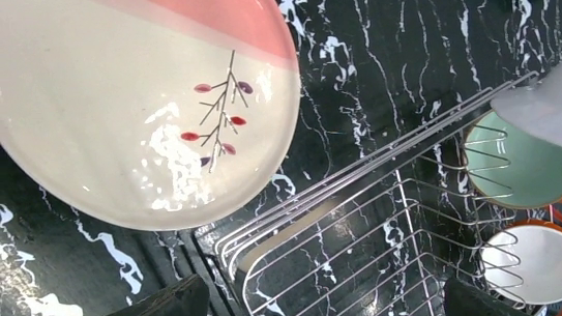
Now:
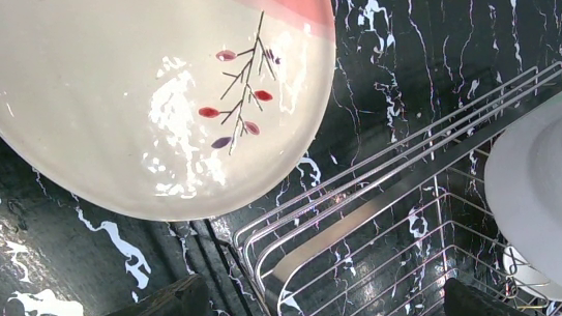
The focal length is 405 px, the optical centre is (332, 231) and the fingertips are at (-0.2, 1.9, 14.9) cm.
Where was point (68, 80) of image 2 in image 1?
[69, 113]
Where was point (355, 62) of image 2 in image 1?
[320, 90]
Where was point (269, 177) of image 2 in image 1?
[246, 191]
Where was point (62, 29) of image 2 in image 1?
[65, 73]
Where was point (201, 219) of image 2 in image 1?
[186, 229]
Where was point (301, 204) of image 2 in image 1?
[279, 216]
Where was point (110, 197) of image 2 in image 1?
[105, 210]
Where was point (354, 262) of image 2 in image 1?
[334, 270]
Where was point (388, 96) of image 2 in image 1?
[354, 118]
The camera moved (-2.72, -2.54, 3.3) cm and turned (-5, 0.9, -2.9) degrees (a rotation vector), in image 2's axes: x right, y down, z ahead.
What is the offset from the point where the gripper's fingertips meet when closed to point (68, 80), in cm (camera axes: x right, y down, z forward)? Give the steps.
In image 1: (69, 113)
Lens distortion: small
With the camera's turn undone = (69, 113) rotated by (5, -0.9, 2.9) degrees = (59, 58)
Disparity in y = 58 − 80 = -22 px
Pixels from centre = 58 − 231 = -173 px
Depth = (focal length × move down − pixels from centre × move ahead) ÷ disparity = (405 × (-2.54) − (-173) × 3.3) ÷ (-22) = (-1028.7 − (-570.9)) ÷ (-22) = -457.8 ÷ (-22) = 20.8 cm
Right of the camera ≈ -13.7 cm
Down from the camera ≈ -7.9 cm
From the fingertips = (right, down, depth) − fingertips = (-13.7, -7.9, 20.8) − (-0.2, 1.9, 14.9) = (-13.5, -9.8, 5.9) cm
Would the fingertips close on that exact spot? no
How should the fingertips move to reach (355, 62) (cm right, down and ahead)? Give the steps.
In image 1: (320, 90)
Lens distortion: small
With the camera's turn undone = (320, 90) rotated by (5, -0.9, 2.9) degrees = (321, 48)
Disparity in x = 321 − 355 = -34 px
Pixels from centre = 321 − 332 = -11 px
Depth = (focal length × move right − pixels from centre × move ahead) ÷ disparity = (405 × (-2.72) − (-11) × 3.3) ÷ (-34) = (-1101.6 − (-36.3)) ÷ (-34) = -1065.3 ÷ (-34) = 31.3 cm
Right of the camera = (x − centre x) × depth ÷ focal length = (355 − 332) × 31.3 ÷ 405 = 1.8 cm
Down from the camera = (y − centre y) × depth ÷ focal length = (62 − 231) × 31.3 ÷ 405 = -13.1 cm
From the fingertips = (right, down, depth) − fingertips = (1.8, -13.1, 31.3) − (-0.2, 1.9, 14.9) = (2.0, -15.0, 16.4) cm
Would the fingertips close on that exact spot? no
